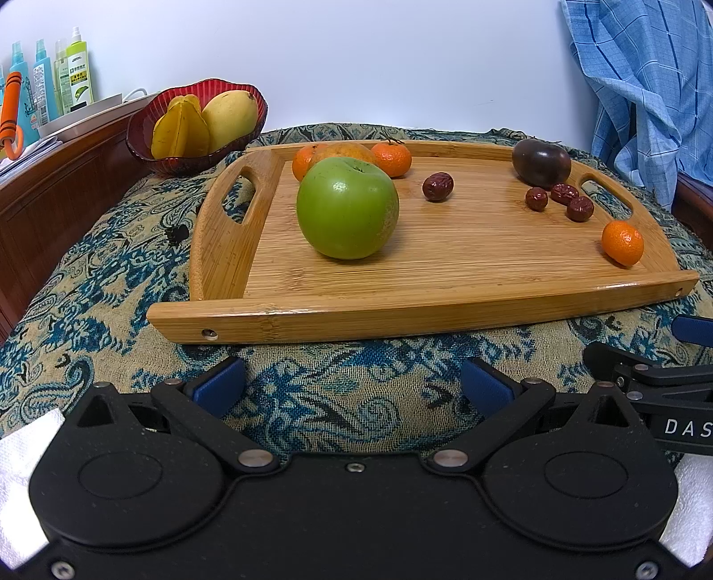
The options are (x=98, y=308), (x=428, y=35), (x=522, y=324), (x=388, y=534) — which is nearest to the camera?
(x=388, y=534)

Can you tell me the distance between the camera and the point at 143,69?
50.8 centimetres

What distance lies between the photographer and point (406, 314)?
5.95 inches

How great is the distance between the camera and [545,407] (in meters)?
0.076

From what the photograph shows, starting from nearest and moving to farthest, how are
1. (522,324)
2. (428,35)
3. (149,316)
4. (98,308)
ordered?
1. (149,316)
2. (522,324)
3. (98,308)
4. (428,35)

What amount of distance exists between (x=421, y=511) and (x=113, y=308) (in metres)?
0.232

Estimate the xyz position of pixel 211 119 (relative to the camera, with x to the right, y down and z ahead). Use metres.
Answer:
(-0.189, -0.214, 0.376)

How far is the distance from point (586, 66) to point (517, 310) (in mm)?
707

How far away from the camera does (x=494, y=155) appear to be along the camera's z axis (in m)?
0.354

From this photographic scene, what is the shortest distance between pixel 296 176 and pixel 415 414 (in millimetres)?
222

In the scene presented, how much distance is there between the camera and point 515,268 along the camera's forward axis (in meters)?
0.197

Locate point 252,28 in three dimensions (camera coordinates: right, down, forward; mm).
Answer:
(-202, -501, 498)

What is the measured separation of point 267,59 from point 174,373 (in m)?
0.635

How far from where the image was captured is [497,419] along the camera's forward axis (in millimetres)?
71

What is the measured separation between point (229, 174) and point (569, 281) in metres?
0.246

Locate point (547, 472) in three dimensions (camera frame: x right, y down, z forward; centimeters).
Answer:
(3.7, 3.7, 4.9)

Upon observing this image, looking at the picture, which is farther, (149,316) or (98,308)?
(98,308)

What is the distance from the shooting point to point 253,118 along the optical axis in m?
0.406

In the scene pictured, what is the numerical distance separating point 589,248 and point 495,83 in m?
0.561

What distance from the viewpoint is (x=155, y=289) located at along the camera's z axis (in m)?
0.199

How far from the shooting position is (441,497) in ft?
0.160

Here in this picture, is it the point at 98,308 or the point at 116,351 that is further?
the point at 98,308

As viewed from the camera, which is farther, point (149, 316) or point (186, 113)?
point (186, 113)
